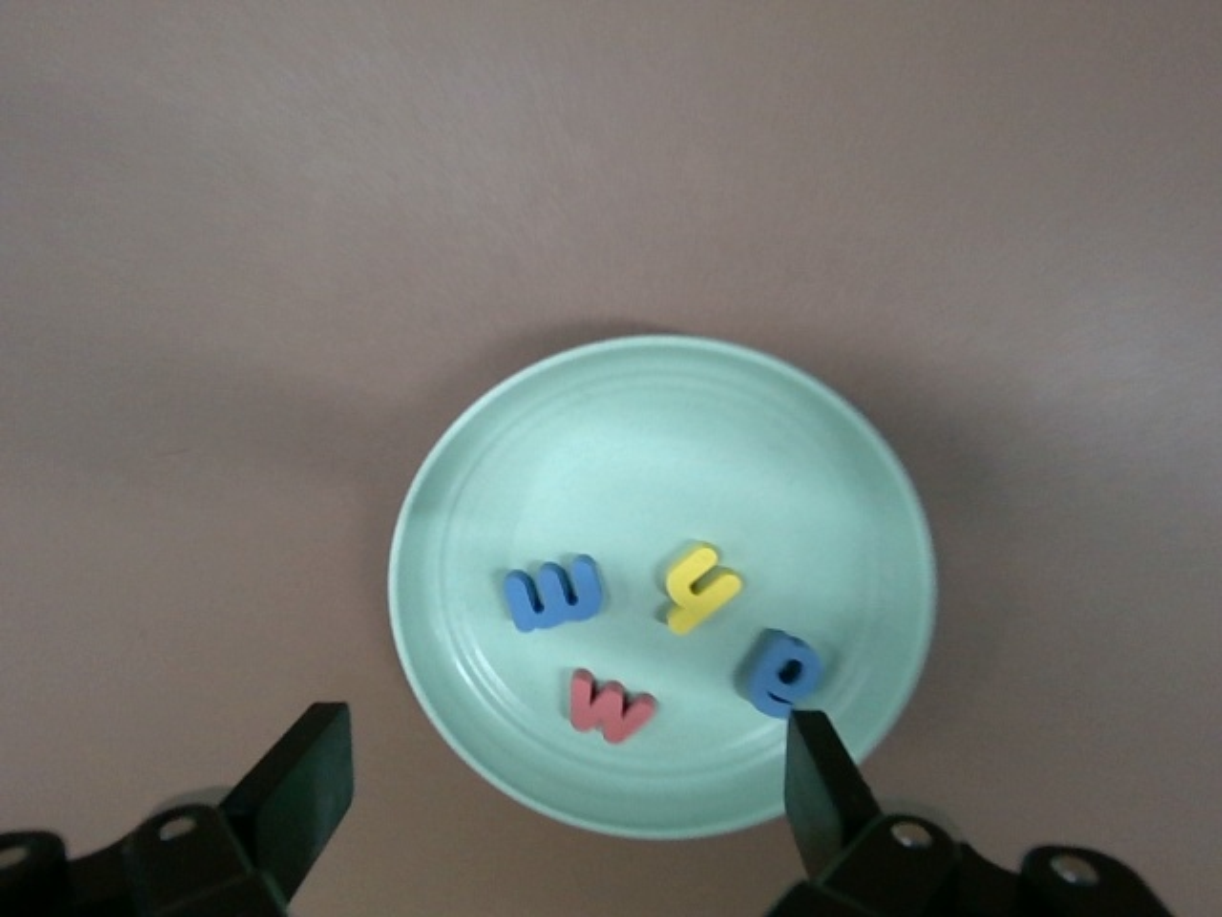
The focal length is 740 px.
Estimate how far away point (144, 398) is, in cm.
28.5
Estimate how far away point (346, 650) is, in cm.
31.0
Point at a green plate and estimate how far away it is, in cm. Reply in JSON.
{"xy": [650, 423], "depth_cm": 27.8}
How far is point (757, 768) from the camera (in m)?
0.303
